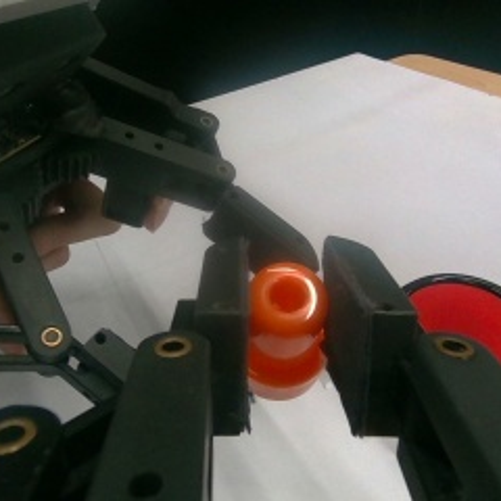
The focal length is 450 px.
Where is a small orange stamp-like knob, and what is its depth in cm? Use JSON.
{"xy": [287, 291], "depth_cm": 9.4}
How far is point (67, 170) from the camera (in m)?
0.142
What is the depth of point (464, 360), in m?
0.068
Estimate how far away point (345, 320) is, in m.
0.083
